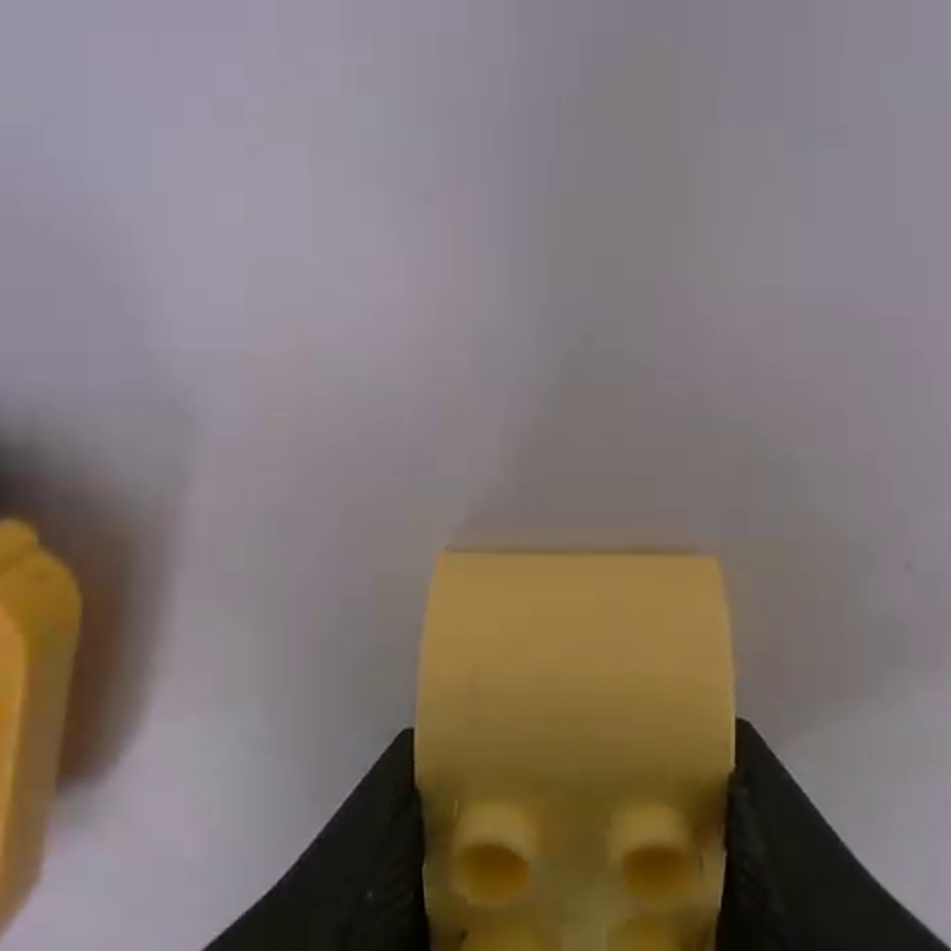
Q1. Could you tell me the side and height adjustment to line the gripper up with the yellow block at pixel (x=579, y=662)? Give it in m.
A1. 0.001 to the right, 0.023 up

